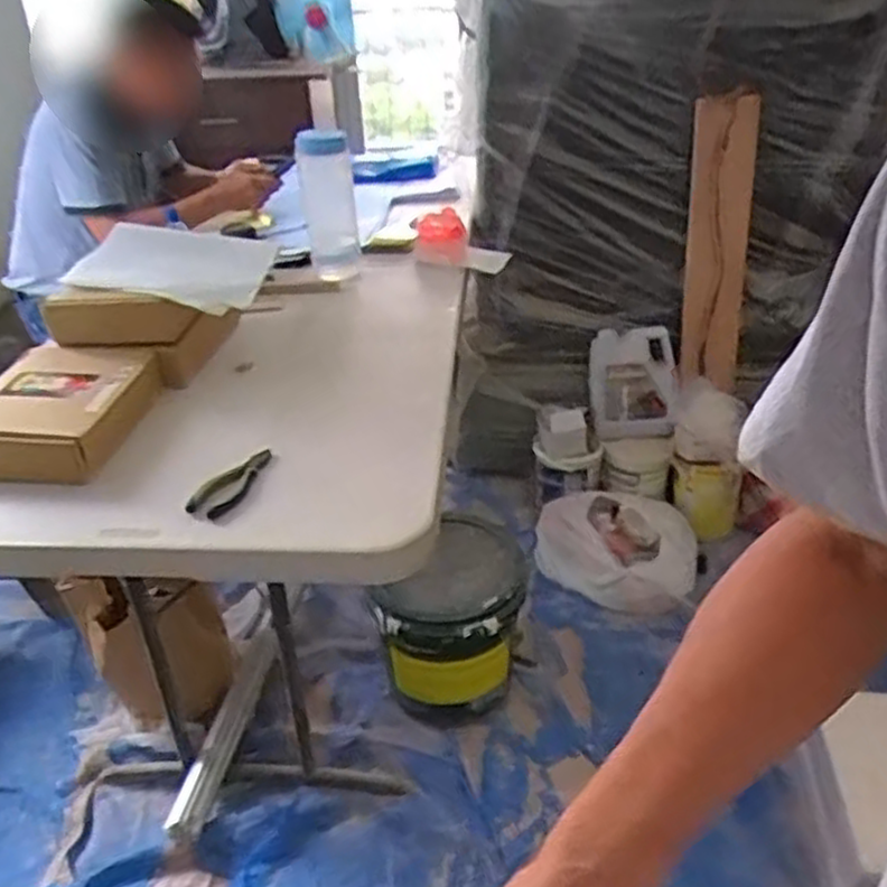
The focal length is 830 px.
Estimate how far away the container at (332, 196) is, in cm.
165.3
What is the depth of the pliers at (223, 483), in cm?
111.4
